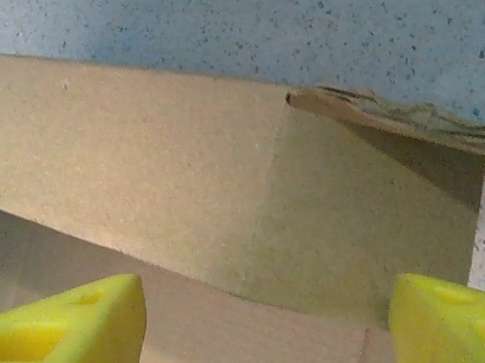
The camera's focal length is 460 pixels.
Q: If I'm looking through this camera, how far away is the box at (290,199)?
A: about 4.4 inches
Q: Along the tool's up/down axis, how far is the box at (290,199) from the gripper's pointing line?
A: up by 0.3 inches
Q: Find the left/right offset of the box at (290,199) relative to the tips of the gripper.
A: right by 0.2 inches
